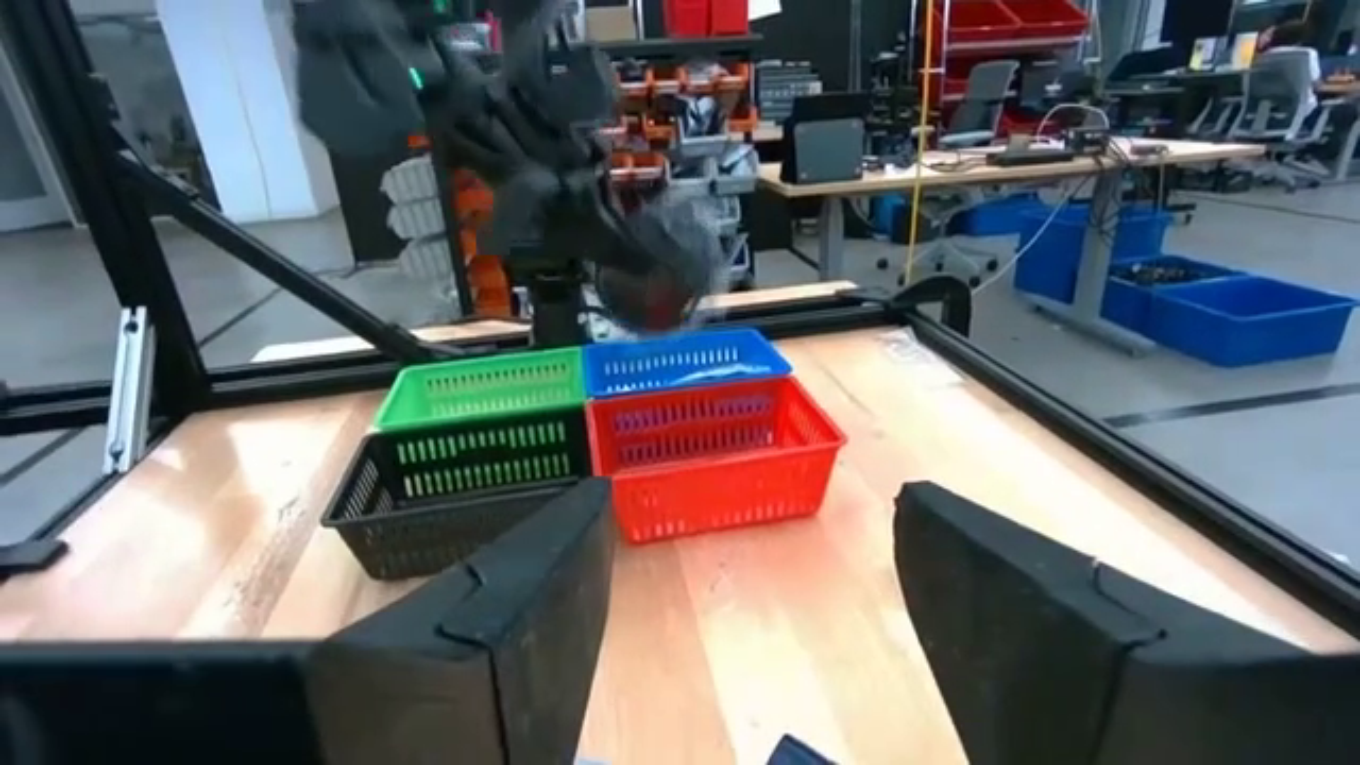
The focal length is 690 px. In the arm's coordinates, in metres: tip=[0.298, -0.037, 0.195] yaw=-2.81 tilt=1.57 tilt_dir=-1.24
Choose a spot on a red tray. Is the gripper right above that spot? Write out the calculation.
Red tray: at (719, 470)
Going straight down, the gripper lands: below the picture
Gap right in the picture ≈ -0.001 m
Gap up in the picture ≈ 0.261 m
Picture right, in the arm's axes = (cos(yaw), sin(yaw)) = (cos(-2.81), sin(-2.81)) = (-0.946, -0.326)
Picture up, in the arm's axes = (-sin(yaw), cos(yaw)) = (0.326, -0.946)
Move = gap right × picture right + gap up × picture up = -0.001 × (-0.946, -0.326) + 0.261 × (0.326, -0.946) = (0.086, -0.247) m
Goal = tip + move = (0.298, -0.037) + (0.086, -0.247) = (0.384, -0.284) m
Distance to move = √(0.086² + (-0.247)²) = 0.262 m
Lined up (within 0.02 m)? 0.262 ≥ 0.02, so no
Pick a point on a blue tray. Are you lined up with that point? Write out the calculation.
Blue tray: at (691, 360)
Going straight down, the gripper lands: below the picture
Gap right in the picture ≈ -0.015 m
Gap up in the picture ≈ 0.433 m
Picture right, in the arm's axes = (cos(yaw), sin(yaw)) = (cos(-2.81), sin(-2.81)) = (-0.946, -0.326)
Picture up, in the arm's axes = (-sin(yaw), cos(yaw)) = (0.326, -0.946)
Move = gap right × picture right + gap up × picture up = -0.015 × (-0.946, -0.326) + 0.433 × (0.326, -0.946) = (0.155, -0.405) m
Goal = tip + move = (0.298, -0.037) + (0.155, -0.405) = (0.453, -0.442) m
Distance to move = √(0.155² + (-0.405)²) = 0.434 m
Lined up (within 0.02 m)? 0.434 ≥ 0.02, so no
